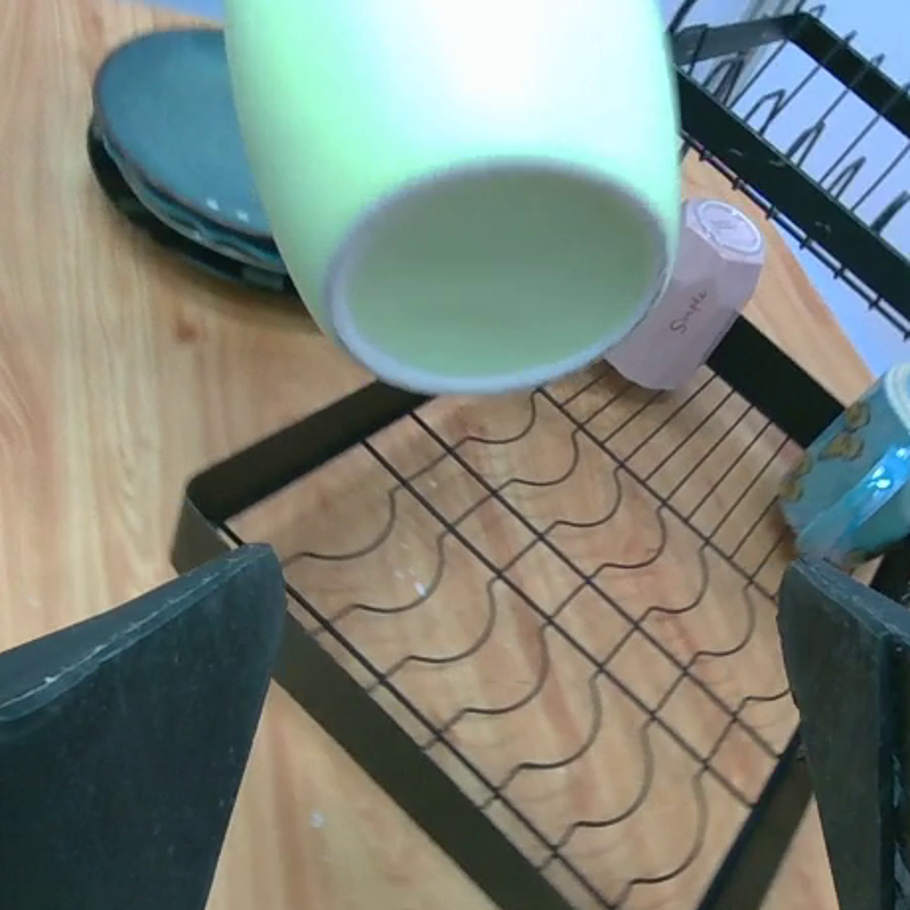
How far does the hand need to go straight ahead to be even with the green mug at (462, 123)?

About 31mm.

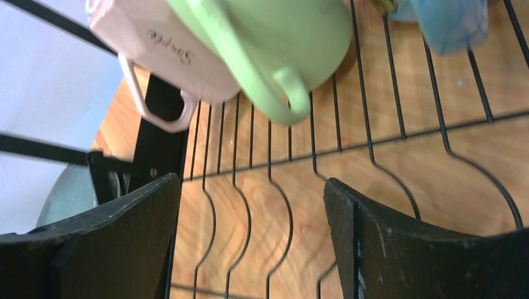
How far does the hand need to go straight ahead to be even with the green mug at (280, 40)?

About 58mm.

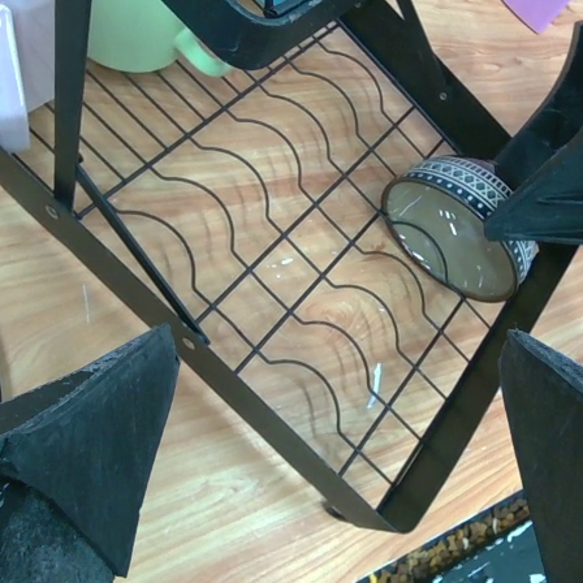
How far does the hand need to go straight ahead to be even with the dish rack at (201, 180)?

About 211mm.

